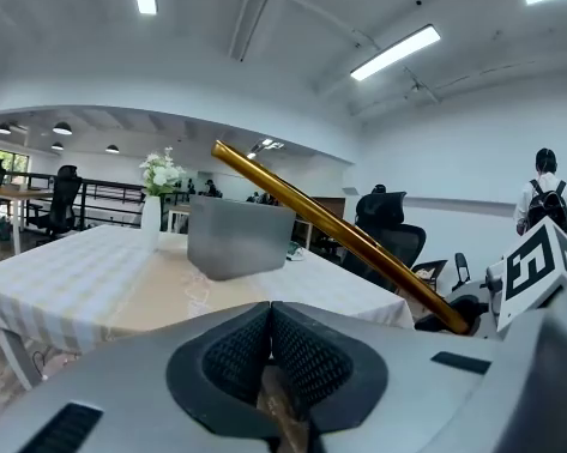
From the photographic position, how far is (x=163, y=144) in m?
4.199

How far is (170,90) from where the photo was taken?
2.132 metres

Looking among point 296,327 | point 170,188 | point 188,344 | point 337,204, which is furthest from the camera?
point 337,204

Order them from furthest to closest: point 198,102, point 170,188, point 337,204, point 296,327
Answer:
point 337,204 → point 198,102 → point 170,188 → point 296,327

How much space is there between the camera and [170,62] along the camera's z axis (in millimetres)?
1982

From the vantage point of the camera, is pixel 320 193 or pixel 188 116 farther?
pixel 320 193

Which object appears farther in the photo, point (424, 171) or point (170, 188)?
point (424, 171)

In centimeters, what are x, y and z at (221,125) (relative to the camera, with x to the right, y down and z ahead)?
(-103.4, -171.0, 267.6)

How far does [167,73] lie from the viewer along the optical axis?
2.021m

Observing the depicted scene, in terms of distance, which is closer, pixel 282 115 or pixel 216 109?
pixel 216 109

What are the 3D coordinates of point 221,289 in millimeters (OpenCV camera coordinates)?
(-173, 179, 479)

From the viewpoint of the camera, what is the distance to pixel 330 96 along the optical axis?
327.3cm

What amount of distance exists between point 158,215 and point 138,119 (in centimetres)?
501.8

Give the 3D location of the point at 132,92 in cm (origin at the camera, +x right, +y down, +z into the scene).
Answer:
(-236.9, -211.3, 187.4)

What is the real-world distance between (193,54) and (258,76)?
1.215m

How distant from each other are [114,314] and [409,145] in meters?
3.915

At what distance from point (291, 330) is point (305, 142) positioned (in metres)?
3.620

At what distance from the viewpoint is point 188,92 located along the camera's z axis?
226.3 cm

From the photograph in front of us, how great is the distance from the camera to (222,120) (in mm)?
2596

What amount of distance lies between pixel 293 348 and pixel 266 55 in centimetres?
390.5

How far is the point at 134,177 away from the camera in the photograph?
4031mm

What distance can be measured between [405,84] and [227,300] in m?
3.819

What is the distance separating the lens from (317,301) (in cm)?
50.7
